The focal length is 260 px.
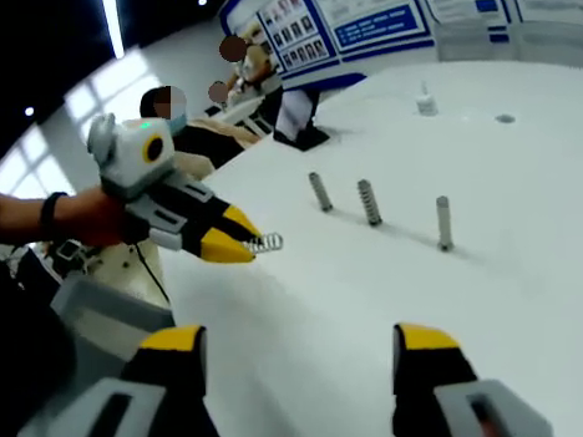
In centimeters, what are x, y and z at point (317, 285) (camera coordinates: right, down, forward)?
(2.6, 6.9, 26.1)

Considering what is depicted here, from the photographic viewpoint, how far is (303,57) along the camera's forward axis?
292.2cm

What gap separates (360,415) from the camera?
0.142 m

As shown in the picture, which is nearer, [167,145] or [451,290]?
[451,290]

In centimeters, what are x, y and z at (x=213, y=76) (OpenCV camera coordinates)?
(-137.2, -243.3, 390.7)

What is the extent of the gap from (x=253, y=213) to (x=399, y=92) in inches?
22.02

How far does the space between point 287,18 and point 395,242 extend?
3.393 m

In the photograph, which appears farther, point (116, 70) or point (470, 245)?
point (116, 70)

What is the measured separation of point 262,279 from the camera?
30.5cm

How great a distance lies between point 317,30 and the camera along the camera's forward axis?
2.415 m

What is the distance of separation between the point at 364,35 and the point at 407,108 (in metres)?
2.206

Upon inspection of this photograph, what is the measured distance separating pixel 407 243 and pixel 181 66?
4651mm

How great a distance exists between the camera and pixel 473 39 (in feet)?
3.699

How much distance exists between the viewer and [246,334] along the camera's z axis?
24.8 centimetres

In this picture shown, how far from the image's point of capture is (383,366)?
16.6 cm

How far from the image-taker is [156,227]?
0.680 ft

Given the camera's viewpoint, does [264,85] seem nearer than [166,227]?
No

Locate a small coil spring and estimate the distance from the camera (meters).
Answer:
(268, 244), 0.235 meters
